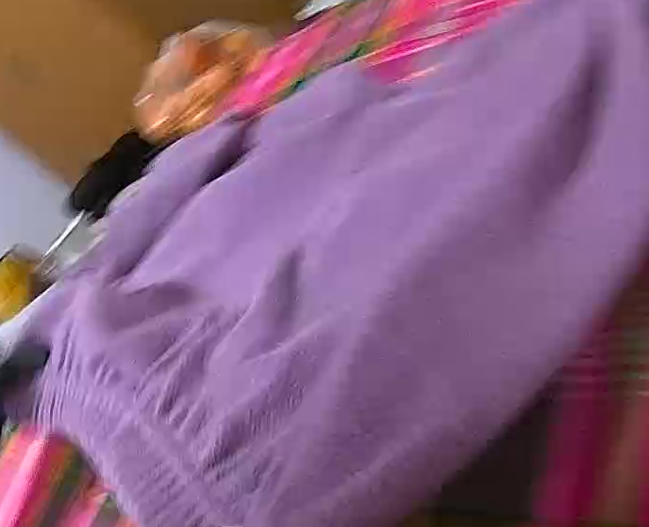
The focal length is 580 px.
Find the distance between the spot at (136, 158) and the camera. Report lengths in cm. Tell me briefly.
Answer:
Approximately 110.9 centimeters.
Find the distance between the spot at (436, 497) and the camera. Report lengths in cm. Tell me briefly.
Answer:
Approximately 15.2 centimeters.
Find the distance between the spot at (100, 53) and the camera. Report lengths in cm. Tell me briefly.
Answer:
Approximately 125.9 centimeters.
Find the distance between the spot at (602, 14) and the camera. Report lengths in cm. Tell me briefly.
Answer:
Approximately 24.2 centimeters.
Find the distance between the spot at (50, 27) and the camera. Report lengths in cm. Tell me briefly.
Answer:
Approximately 122.1 centimeters.
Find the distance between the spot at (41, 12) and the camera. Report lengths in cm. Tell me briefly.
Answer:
Approximately 118.8 centimeters.
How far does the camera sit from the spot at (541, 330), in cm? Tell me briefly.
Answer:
Roughly 14.5 centimeters.
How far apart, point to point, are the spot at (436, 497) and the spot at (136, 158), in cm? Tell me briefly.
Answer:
Close to 107.5 centimeters.
